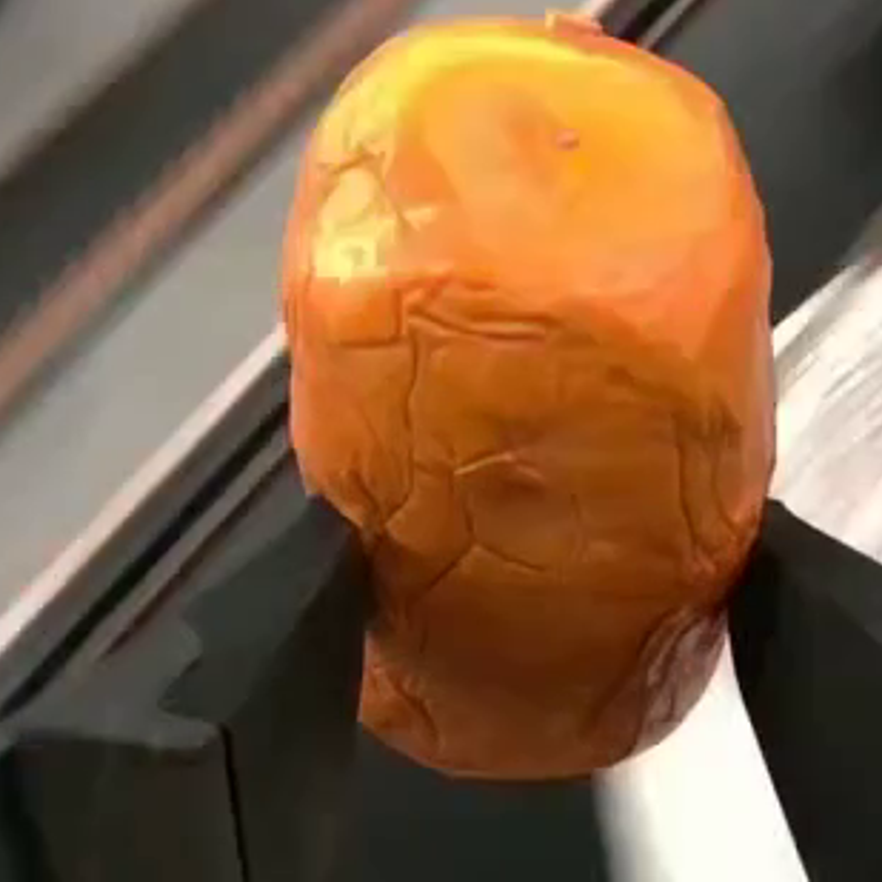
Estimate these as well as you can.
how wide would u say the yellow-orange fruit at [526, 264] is 4.8 centimeters, roughly.
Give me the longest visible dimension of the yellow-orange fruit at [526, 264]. Looks like 8.1 centimeters.
